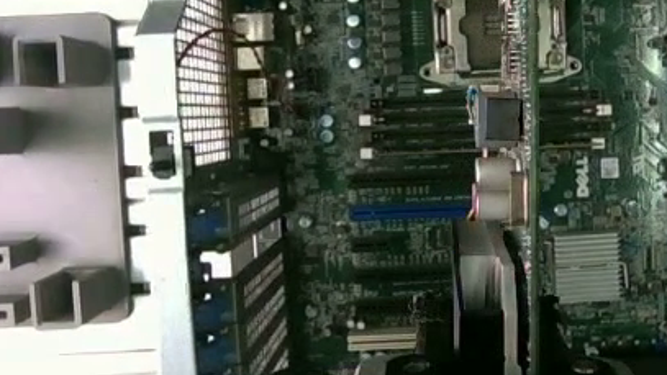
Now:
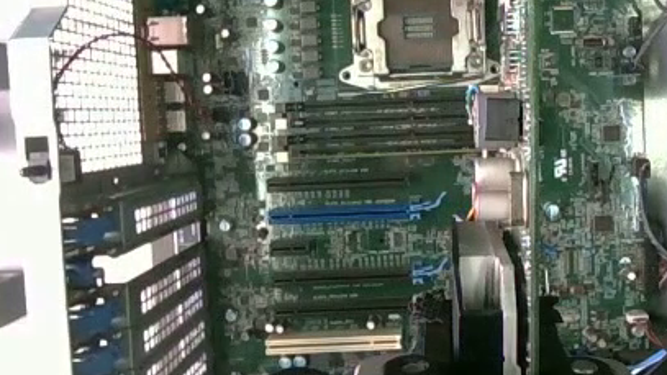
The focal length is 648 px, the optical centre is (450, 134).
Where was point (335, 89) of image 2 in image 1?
[415, 85]
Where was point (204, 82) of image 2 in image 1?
[287, 79]
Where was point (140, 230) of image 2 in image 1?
[242, 225]
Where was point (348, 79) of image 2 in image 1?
[428, 76]
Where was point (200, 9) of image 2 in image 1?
[283, 5]
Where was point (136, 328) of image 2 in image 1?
[242, 323]
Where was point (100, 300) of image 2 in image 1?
[208, 295]
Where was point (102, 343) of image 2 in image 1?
[209, 338]
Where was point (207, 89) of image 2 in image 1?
[290, 85]
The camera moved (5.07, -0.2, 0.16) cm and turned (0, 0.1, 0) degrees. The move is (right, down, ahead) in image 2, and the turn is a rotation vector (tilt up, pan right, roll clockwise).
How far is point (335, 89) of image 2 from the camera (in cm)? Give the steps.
Match in image 1: (415, 85)
Lens distortion: small
Corrected for the turn = (415, 85) rotated by (0, -0.1, 0) degrees = (414, 85)
Shift in x = 414 − 335 = 79 px
Pixels from centre = 414 − 450 = -36 px
Depth = (focal length × move right − pixels from centre × move ahead) / shift = (648 × 5.07 − (-36) × 0.16) / 79 = (3285.36 − (-5.76)) / 79 = 3291.12 / 79 = 41.7 cm
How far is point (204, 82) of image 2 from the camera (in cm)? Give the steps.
Match in image 1: (287, 79)
Lens distortion: small
Corrected for the turn = (287, 79) rotated by (0, -0.1, 0) degrees = (286, 79)
Shift in x = 286 − 204 = 82 px
Pixels from centre = 286 − 450 = -164 px
Depth = (focal length × move right − pixels from centre × move ahead) / shift = (648 × 5.07 − (-164) × 0.16) / 82 = (3285.36 − (-26.24)) / 82 = 3311.6 / 82 = 40.4 cm
